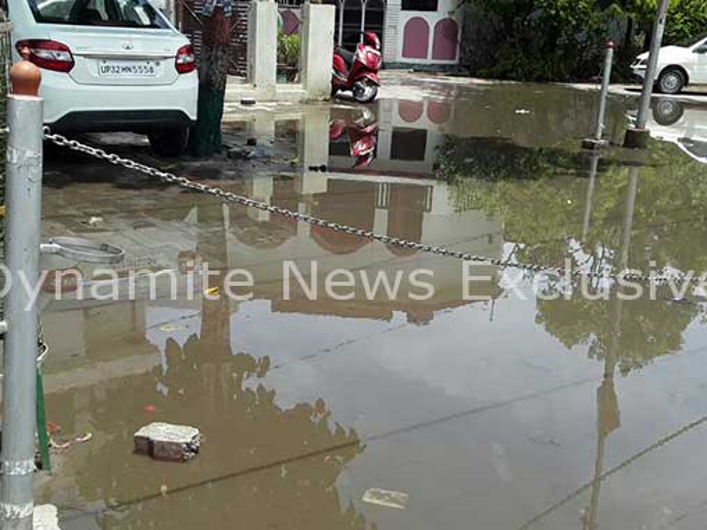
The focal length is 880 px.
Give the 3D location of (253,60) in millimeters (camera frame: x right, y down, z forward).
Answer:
(-1719, -3523, 15109)

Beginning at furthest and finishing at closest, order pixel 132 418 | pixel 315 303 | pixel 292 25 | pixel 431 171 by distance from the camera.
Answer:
pixel 292 25 > pixel 431 171 > pixel 315 303 > pixel 132 418

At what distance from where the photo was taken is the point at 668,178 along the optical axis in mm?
10447

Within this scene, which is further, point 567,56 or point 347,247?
point 567,56

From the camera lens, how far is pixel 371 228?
781cm

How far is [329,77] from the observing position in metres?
16.1

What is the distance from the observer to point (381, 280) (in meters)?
6.35

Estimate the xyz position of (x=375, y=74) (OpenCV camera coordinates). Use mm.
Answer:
(414, -3559, 16376)

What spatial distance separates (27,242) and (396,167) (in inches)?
323

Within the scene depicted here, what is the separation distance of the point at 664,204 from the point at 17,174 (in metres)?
7.83

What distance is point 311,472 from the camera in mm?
3795

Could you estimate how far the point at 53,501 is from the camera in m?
3.44

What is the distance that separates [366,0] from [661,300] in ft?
70.1

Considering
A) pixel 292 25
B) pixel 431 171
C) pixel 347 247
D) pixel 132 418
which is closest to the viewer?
pixel 132 418

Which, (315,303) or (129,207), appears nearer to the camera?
(315,303)

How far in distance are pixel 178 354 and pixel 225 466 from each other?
122cm

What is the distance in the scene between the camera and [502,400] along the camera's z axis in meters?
4.55

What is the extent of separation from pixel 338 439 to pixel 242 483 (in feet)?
1.90

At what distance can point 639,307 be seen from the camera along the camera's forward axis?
602cm

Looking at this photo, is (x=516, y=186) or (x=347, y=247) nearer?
(x=347, y=247)

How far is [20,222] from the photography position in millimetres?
2555

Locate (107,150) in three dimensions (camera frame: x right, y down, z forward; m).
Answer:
(-2.86, -1.33, 10.21)

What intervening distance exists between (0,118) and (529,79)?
72.3ft
